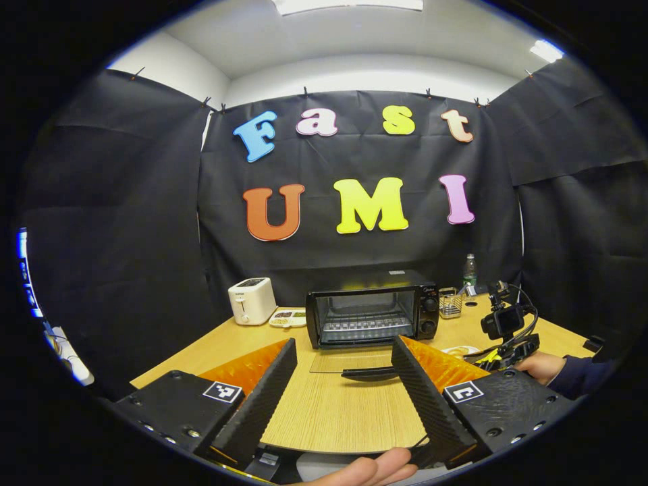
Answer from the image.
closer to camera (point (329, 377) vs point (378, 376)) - point (378, 376)
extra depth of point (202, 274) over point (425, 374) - 930 mm
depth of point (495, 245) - 906 mm
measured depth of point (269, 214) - 1044 mm
